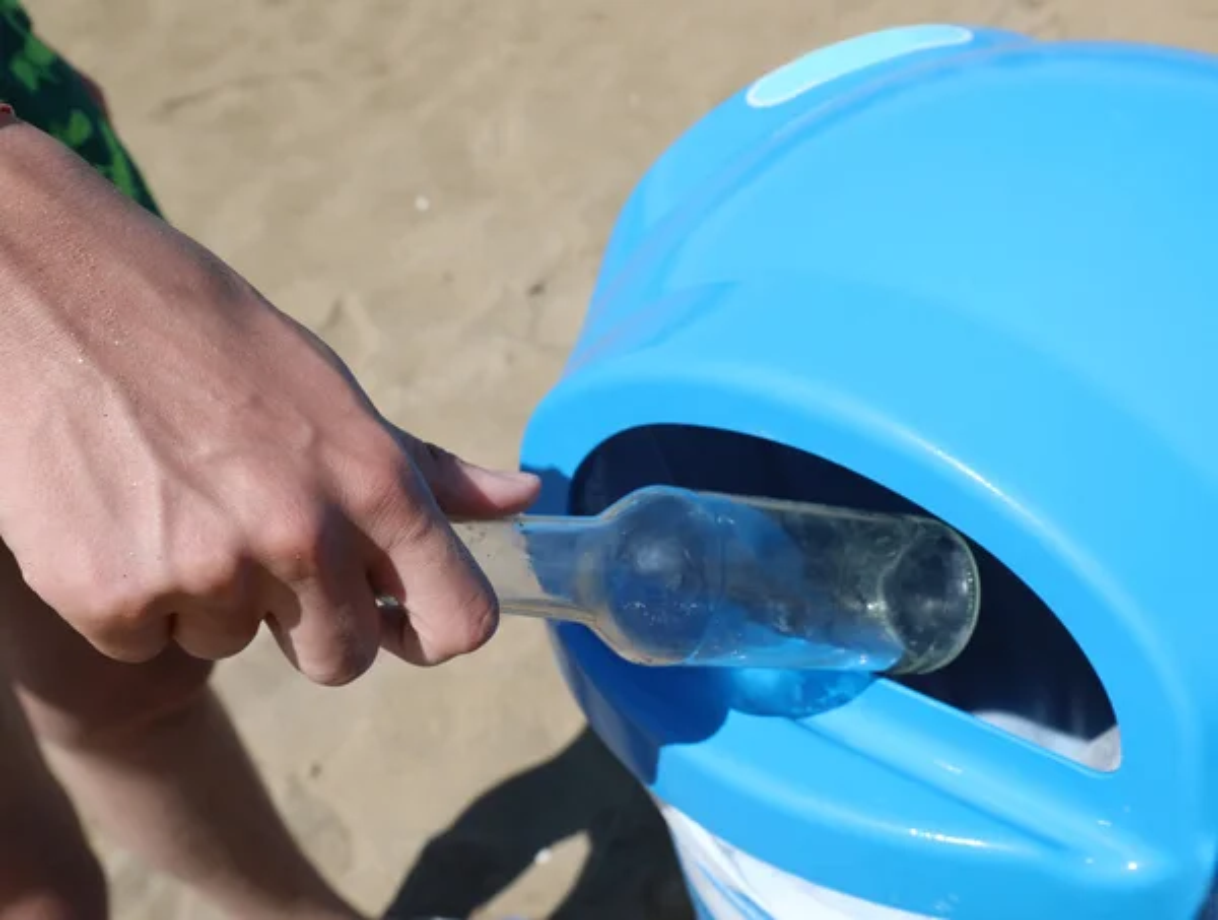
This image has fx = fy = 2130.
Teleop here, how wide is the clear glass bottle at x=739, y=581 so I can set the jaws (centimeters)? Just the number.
6.7
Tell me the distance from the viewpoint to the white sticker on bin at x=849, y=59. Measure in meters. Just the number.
1.040
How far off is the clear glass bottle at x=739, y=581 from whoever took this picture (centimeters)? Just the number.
88.2
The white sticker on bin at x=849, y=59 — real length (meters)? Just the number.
0.113
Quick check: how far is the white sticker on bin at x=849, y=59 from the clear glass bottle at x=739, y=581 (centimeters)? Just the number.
29.9
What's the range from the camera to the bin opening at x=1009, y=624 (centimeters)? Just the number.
95.8
